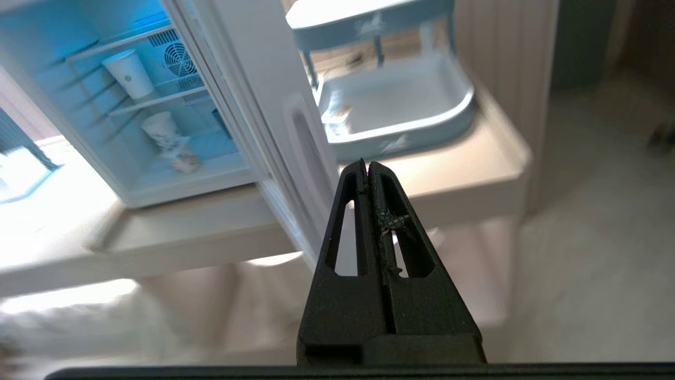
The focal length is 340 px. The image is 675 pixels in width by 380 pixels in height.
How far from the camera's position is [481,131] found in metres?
0.656

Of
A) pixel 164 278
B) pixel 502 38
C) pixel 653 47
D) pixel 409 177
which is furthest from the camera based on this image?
pixel 653 47

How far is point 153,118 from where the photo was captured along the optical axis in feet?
2.530

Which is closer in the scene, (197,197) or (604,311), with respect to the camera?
(197,197)

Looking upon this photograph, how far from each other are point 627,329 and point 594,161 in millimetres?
841

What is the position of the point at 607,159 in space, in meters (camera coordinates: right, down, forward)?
(1.281, -0.159, 1.637)

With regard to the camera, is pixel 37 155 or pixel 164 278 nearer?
pixel 164 278

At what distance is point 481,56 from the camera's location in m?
1.088

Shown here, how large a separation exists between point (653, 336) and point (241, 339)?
1.298 meters

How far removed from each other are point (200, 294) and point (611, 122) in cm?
212.0

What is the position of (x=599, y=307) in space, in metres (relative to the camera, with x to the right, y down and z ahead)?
(0.907, 0.402, 1.193)

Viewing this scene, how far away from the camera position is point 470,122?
671 millimetres

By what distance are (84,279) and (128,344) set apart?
0.435 meters

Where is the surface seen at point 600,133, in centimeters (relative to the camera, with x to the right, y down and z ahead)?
(134.9, -30.5, 176.9)

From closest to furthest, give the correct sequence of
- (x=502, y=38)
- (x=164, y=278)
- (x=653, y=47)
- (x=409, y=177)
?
1. (x=409, y=177)
2. (x=164, y=278)
3. (x=502, y=38)
4. (x=653, y=47)

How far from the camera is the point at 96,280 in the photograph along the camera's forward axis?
75.9 centimetres

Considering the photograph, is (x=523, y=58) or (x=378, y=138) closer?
(x=378, y=138)

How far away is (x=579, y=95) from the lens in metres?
2.035

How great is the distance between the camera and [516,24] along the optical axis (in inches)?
40.26

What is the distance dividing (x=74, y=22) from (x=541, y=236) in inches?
65.13

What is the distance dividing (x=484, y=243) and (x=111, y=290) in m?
1.121

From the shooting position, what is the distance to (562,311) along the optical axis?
1214 millimetres

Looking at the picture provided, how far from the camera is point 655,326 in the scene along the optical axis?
1114 mm
